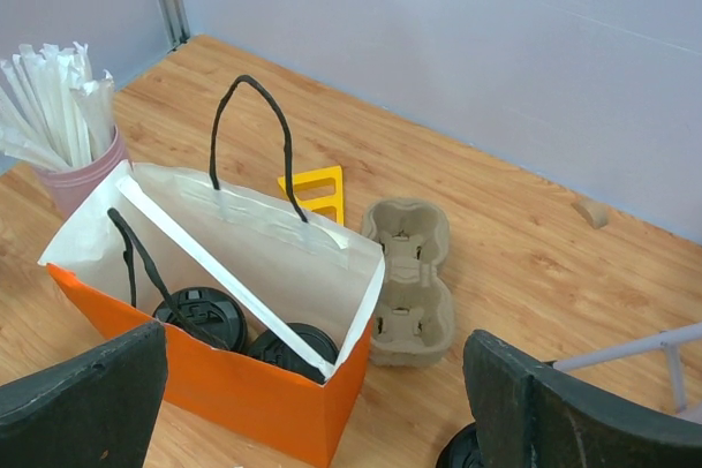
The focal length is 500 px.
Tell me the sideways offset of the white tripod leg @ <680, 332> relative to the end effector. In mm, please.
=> right: 306 millimetres
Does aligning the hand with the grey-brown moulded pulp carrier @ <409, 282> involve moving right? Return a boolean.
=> true
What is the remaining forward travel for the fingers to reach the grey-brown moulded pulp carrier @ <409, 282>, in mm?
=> ~269 millimetres
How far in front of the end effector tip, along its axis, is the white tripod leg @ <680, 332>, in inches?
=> ~6.0 inches
